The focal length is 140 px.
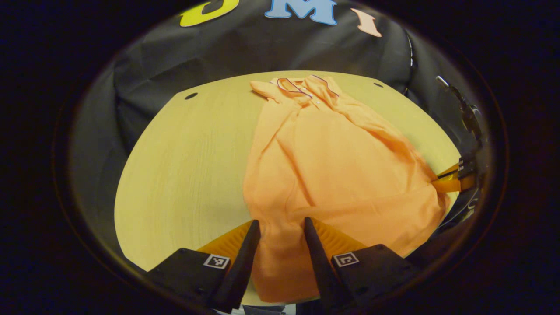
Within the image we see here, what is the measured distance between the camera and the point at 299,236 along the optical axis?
135 millimetres

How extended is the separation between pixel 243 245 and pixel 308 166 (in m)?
0.143

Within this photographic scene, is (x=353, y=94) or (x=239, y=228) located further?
(x=353, y=94)

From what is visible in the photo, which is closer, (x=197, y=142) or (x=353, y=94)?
(x=197, y=142)

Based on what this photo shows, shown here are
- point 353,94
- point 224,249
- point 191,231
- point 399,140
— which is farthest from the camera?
point 353,94

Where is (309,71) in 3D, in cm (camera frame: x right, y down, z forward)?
(13.7, -47.6, 52.3)

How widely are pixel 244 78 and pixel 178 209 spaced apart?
0.586 meters

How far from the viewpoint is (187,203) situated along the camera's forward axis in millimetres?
165

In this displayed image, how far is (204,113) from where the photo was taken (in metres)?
0.319

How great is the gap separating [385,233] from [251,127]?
303mm

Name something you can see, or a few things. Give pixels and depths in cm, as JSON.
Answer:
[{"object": "pale wooden desk", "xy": [183, 175], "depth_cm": 19.6}]

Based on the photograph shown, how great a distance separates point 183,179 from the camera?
0.626ft

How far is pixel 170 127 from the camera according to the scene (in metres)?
0.295

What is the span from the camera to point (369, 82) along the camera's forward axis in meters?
0.485

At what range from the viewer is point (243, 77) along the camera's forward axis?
49.6cm

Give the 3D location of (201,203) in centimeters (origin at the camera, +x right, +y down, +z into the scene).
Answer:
(-11.1, 6.7, 16.7)

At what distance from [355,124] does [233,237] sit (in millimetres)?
301

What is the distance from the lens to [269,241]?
132 mm
